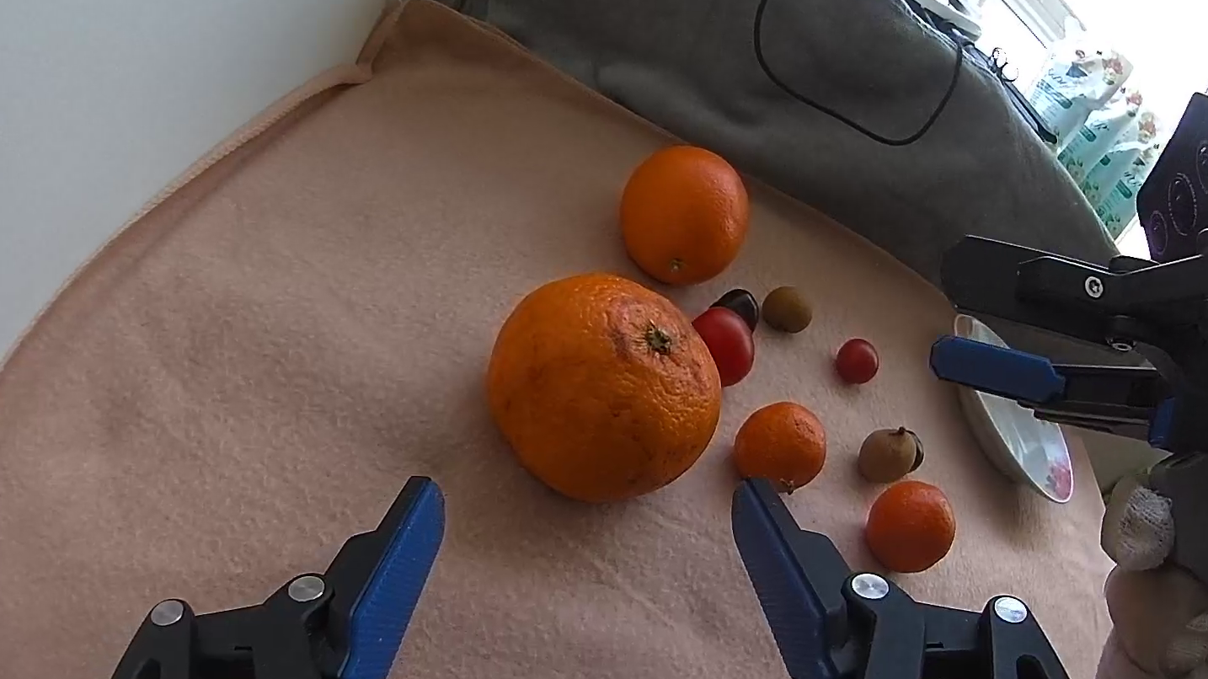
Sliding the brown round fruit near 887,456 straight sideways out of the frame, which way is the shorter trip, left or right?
right
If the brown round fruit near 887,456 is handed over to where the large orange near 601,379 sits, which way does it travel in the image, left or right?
left
